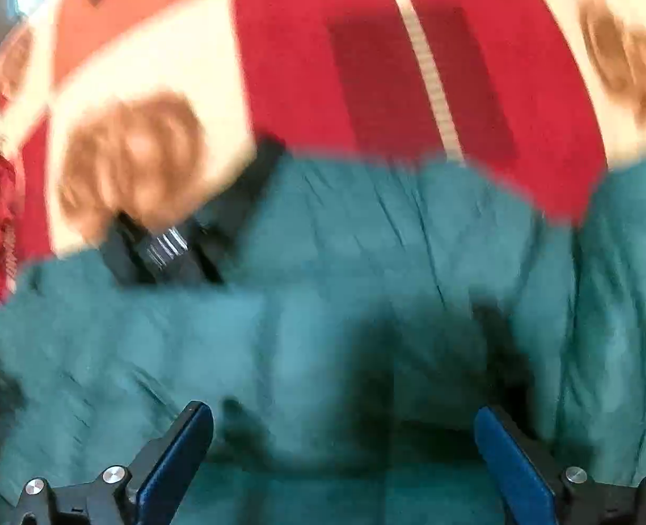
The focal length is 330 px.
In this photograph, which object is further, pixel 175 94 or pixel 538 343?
pixel 175 94

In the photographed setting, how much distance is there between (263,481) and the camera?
11.6cm

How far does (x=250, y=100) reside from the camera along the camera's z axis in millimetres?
225

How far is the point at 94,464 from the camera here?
12.4 centimetres

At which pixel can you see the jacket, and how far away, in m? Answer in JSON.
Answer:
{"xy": [388, 283], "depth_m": 0.151}

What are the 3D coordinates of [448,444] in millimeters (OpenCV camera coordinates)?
(52, 74, 112)

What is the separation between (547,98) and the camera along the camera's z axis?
186 mm

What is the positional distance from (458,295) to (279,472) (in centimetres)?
11.3

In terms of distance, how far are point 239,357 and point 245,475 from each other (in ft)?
0.18

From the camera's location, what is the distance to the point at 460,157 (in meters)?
0.21

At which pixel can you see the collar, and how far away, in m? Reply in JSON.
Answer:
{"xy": [166, 246], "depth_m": 0.209}

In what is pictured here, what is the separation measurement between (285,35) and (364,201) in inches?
6.42

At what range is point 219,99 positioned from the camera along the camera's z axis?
22.8 cm

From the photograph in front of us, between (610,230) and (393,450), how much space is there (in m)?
0.14

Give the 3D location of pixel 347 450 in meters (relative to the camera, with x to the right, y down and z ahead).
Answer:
(0.010, 0.078, 0.119)

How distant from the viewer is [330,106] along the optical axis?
0.22 m

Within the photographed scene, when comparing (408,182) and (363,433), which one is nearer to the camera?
(363,433)

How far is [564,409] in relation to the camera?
94 mm
